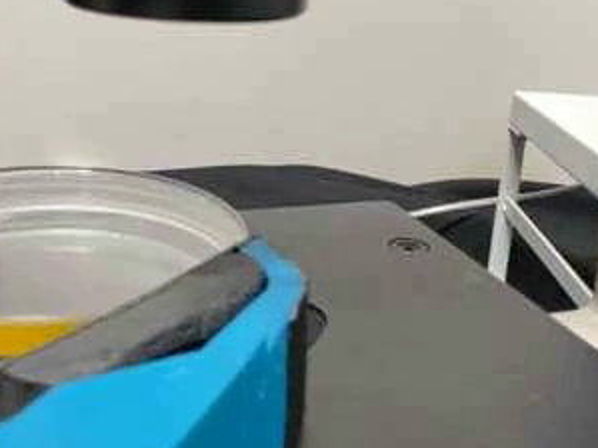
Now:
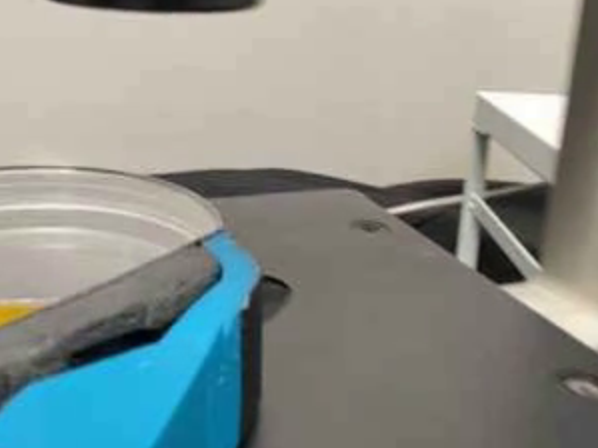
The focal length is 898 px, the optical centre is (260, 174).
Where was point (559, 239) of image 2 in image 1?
out of view
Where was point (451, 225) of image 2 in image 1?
[483, 228]
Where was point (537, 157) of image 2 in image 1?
[574, 160]
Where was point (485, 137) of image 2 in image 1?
[520, 138]
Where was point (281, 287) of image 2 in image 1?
[314, 311]
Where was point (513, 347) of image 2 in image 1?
[570, 389]
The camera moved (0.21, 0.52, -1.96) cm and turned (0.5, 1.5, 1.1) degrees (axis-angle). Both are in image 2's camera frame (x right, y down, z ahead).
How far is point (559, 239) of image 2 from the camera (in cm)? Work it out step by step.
Same point in image 1: out of view, so can't triangulate
Depth ≈ 25.4 cm
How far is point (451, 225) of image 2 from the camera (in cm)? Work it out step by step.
Same point in image 1: (483, 228)
Lens distortion: small
With the camera's turn undone = (483, 228) rotated by (-0.5, -1.5, -1.1) degrees = (459, 231)
Disparity in x = 459 − 451 = 8 px, too small to triangulate
Depth ≈ 52.7 cm
